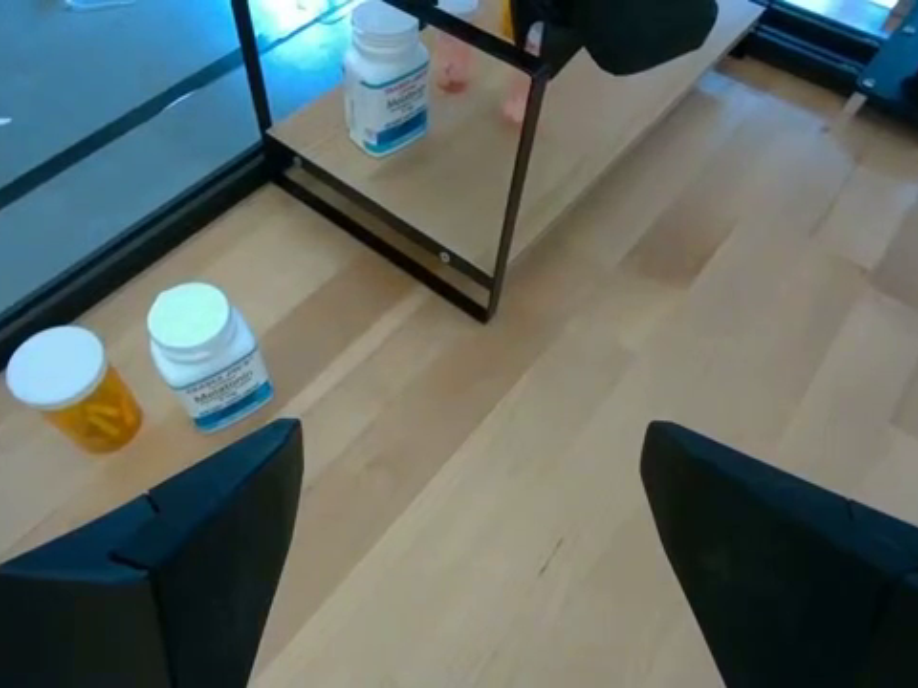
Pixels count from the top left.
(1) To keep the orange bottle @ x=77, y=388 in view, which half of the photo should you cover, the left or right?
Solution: right
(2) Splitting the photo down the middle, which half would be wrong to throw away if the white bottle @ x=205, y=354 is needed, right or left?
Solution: left
